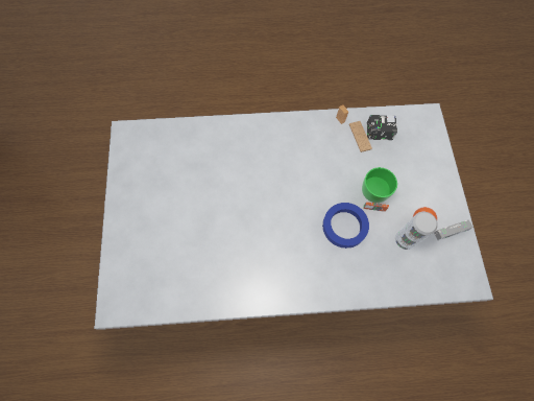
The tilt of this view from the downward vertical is 22°.
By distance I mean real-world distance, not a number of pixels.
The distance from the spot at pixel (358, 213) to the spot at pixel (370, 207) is 0.040 m.
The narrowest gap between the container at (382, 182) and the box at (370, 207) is 0.009 m.
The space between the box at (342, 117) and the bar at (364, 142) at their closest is 0.013 m.
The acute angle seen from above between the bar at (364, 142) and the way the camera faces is 18°.
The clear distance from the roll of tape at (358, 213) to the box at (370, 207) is 0.014 m.
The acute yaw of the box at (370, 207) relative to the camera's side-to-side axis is 8°.
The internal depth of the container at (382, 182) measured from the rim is 0.044 m.
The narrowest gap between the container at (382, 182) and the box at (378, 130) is 0.109 m.
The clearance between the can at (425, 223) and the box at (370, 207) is 0.057 m.
